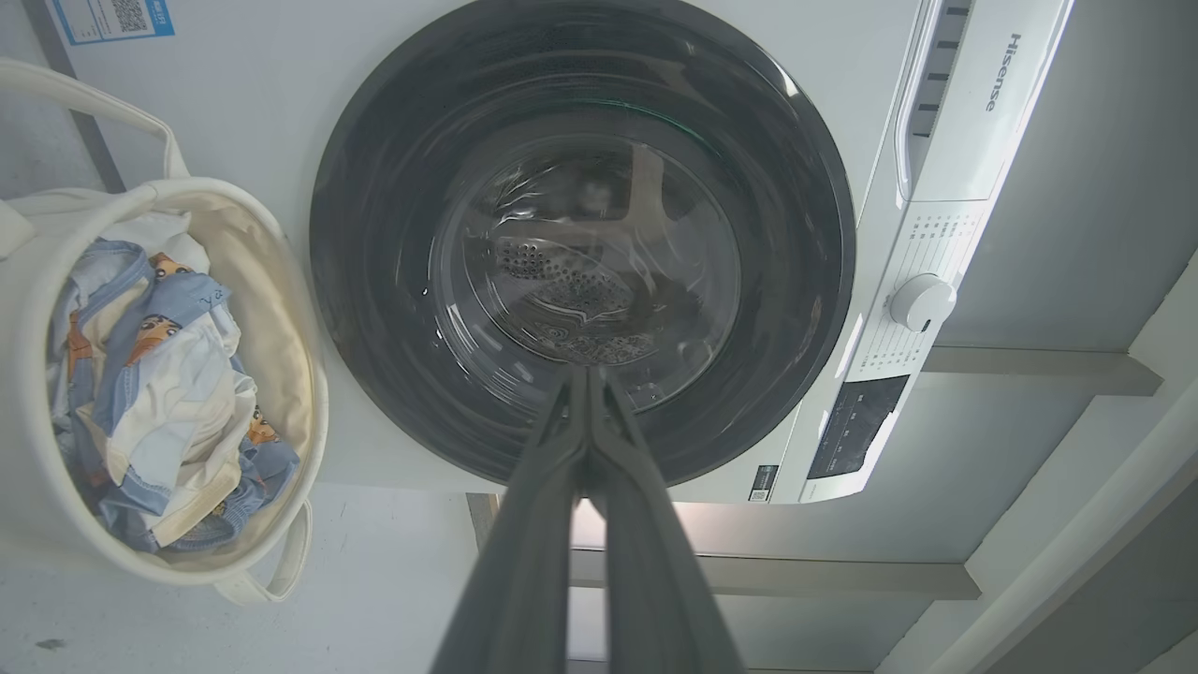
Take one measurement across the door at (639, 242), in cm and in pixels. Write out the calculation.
Actual span: about 46.4 cm
Opposite edges: (310, 242), (853, 242)
Span in the image = 853 - 310 = 543 px
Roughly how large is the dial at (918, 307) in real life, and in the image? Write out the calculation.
Actual span: about 5.6 cm
Opposite edges: (907, 327), (938, 277)
Span in the image = sqrt((938 - 907)^2 + (327 - 277)^2) = 59 px
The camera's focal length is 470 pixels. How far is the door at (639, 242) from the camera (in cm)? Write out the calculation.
Depth = focal length * actual span / span in the image = 470 * 46.4 / 543 = 40.2 cm
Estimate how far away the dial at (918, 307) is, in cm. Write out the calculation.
Depth = focal length * actual span / span in the image = 470 * 5.6 / 59 = 44.6 cm
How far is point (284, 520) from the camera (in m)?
0.404
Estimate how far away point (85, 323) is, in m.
0.287
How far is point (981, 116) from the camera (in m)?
0.348
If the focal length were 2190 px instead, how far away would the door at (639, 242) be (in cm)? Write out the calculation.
Depth = focal length * actual span / span in the image = 2190 * 46.4 / 543 = 187.1 cm
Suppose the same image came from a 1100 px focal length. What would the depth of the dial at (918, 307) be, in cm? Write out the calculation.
Depth = focal length * actual span / span in the image = 1100 * 5.6 / 59 = 104.4 cm
